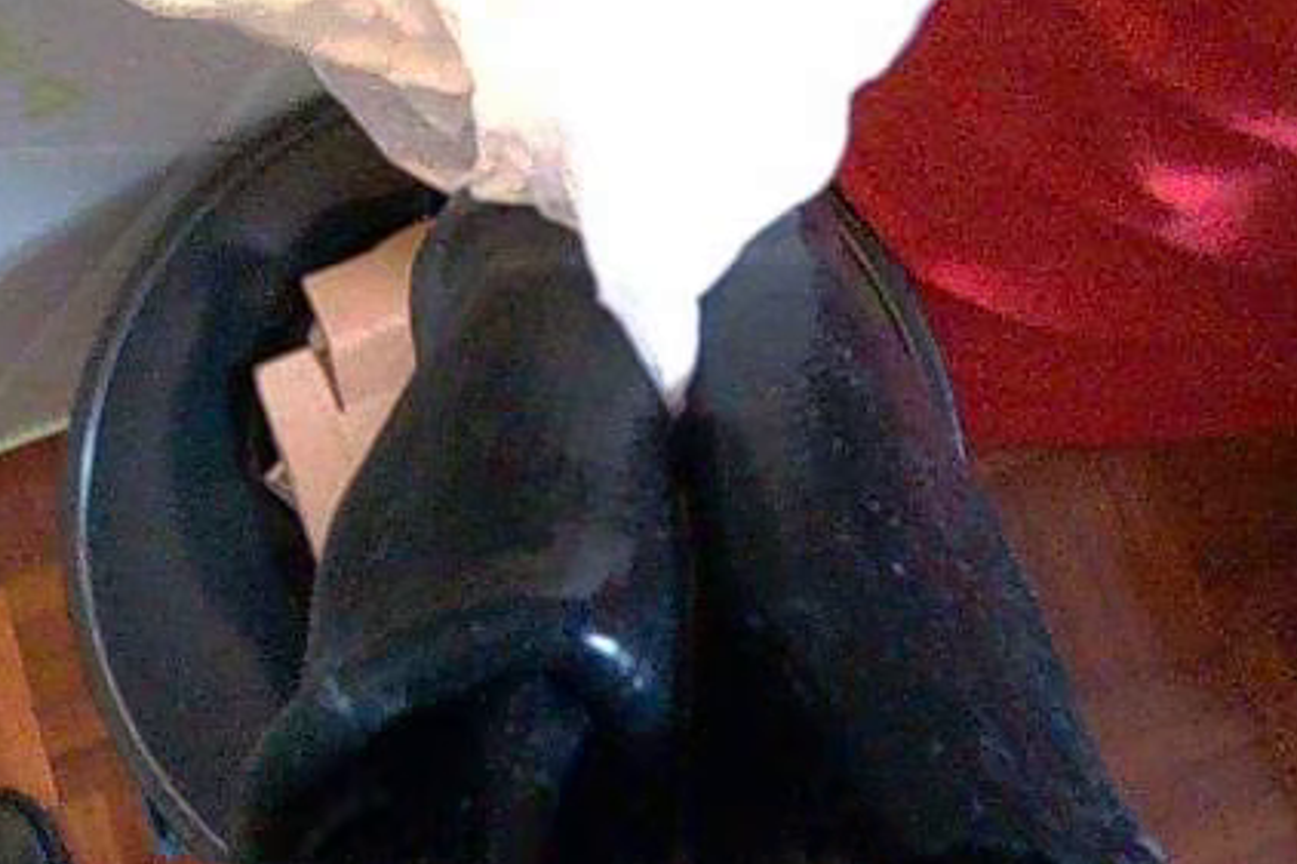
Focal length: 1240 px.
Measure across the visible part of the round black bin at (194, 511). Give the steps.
Real span ≈ 22.0 cm
Endpoints: (123, 752), (314, 106)
Span in the image = sqrt((314 - 123)^2 + (752 - 106)^2) = 674 px
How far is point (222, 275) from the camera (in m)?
0.459
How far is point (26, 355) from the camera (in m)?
0.569
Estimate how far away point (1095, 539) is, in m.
0.672
